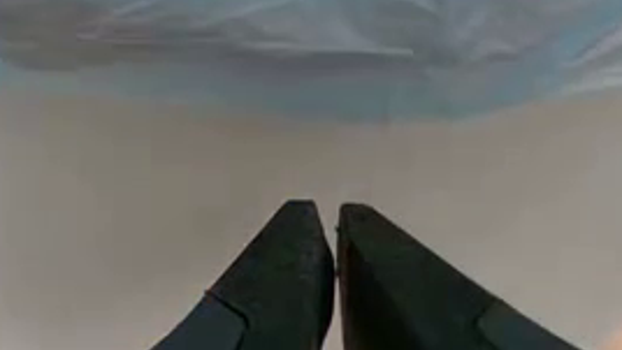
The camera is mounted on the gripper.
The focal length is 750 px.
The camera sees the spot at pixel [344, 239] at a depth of ten centimetres.
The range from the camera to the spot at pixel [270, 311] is seven centimetres.
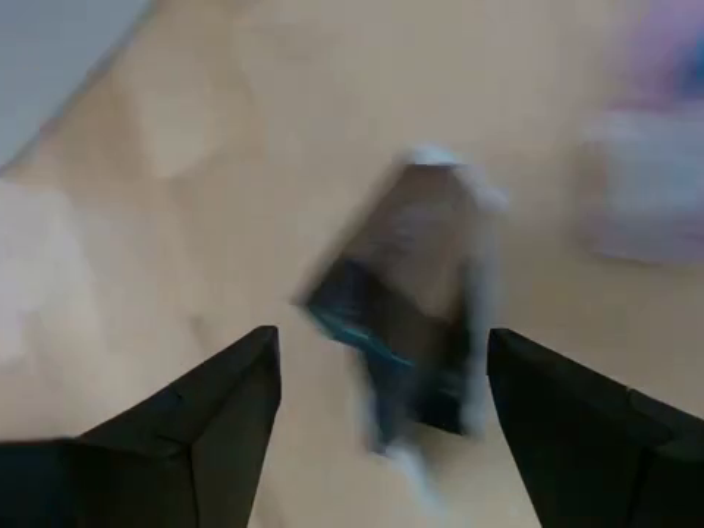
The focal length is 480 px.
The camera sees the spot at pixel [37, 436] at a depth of nineteen centimetres.
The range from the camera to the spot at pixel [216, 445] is six centimetres.
